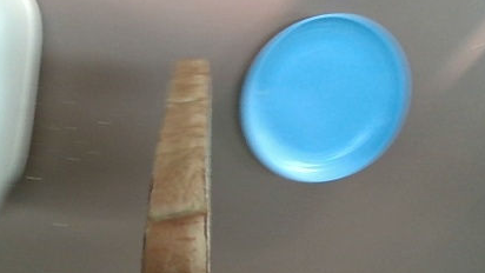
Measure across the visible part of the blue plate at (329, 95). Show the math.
Real span ≈ 19.9 cm
Opposite edges: (317, 16), (332, 180)
Span in pixels = √((332 - 317)² + (180 - 16)²) = 165 px
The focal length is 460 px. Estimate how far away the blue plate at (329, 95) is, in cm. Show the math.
Depth = focal length × real span / span in pixels = 460 × 19.9 / 165 = 55.5 cm
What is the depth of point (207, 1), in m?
0.487
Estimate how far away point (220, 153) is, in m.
0.544
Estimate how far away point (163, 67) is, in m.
0.499
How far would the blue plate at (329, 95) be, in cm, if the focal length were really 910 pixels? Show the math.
Depth = focal length × real span / span in pixels = 910 × 19.9 / 165 = 109.8 cm
